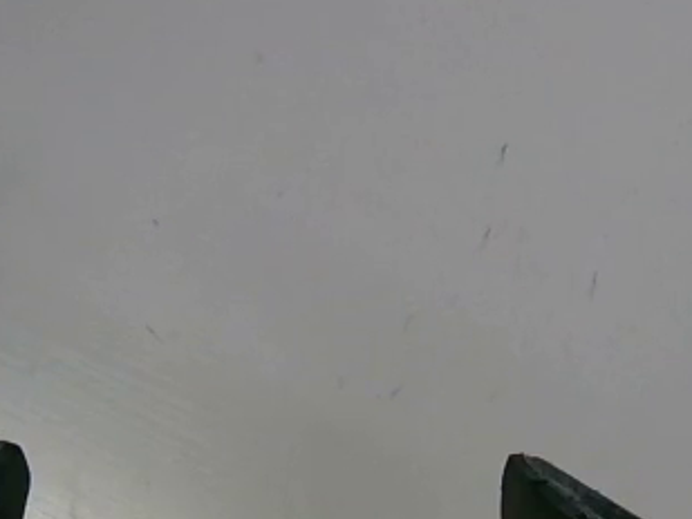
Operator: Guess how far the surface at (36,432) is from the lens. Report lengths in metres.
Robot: It's about 0.362 metres away.
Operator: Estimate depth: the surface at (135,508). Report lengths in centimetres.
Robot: The camera is 36.0 centimetres from the surface at (135,508).
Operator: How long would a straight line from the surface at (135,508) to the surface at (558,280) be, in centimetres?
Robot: About 24.8 centimetres.
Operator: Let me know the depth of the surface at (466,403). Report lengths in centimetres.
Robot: 42.5 centimetres from the camera.
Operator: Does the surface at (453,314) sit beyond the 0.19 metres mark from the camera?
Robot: Yes.
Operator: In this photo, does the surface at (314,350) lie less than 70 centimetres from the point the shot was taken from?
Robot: Yes.
